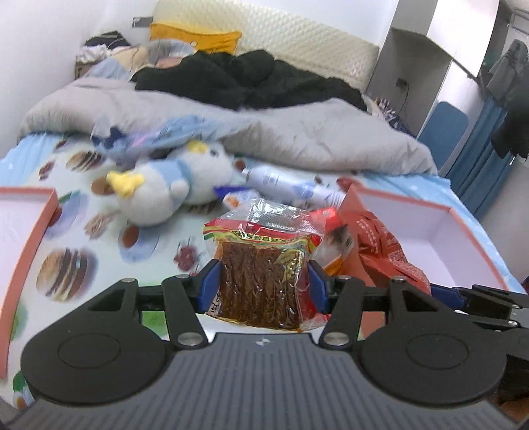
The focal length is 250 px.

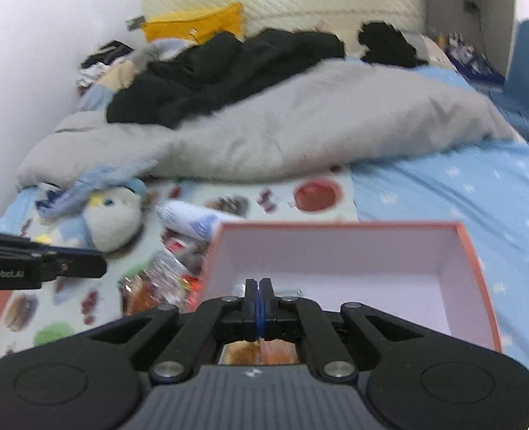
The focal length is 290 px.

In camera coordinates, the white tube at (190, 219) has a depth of 0.50 meters.
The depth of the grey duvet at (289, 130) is 0.61 meters.
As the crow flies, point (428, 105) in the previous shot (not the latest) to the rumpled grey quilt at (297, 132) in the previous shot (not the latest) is 1.68 meters.
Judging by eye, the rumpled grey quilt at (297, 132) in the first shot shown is 0.69 meters from the camera.
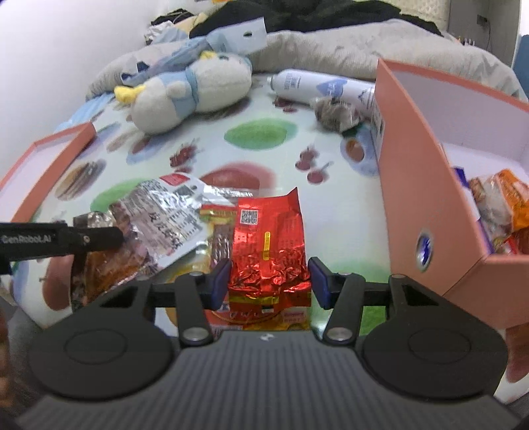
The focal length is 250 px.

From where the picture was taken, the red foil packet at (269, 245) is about 0.15 meters away.
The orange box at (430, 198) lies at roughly 0.13 meters from the camera.
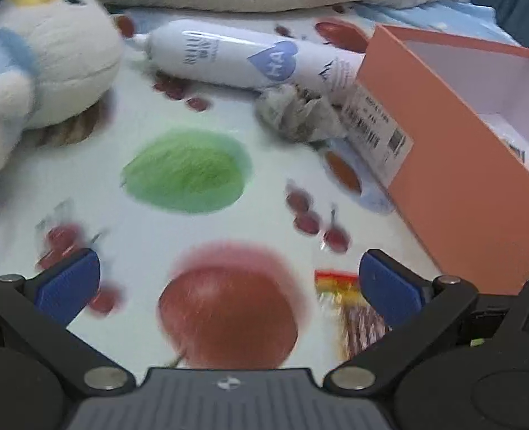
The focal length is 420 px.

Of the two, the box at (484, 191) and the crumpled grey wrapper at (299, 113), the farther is the crumpled grey wrapper.
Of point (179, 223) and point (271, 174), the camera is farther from point (271, 174).
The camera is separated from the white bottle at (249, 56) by 0.37 meters.
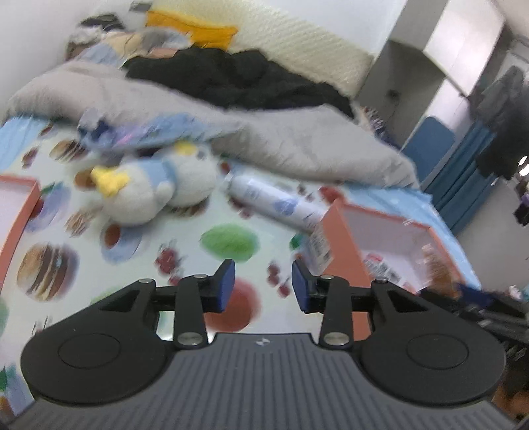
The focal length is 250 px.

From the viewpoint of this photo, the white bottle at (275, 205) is 0.50 meters away.
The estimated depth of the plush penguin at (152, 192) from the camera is 0.34 meters.
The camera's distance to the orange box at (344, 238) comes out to 0.40 meters.
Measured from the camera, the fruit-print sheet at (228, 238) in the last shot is 0.44 meters away.
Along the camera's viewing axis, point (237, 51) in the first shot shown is 1.56 meters out.
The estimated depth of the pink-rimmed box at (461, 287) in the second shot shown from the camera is 0.31 meters.
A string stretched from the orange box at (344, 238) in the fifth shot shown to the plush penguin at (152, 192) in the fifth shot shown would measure 0.31 meters.
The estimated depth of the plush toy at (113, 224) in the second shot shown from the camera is 0.48 meters.
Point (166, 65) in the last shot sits 0.62 meters from the camera.
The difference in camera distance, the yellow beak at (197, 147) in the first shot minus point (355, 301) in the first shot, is 0.34 meters.
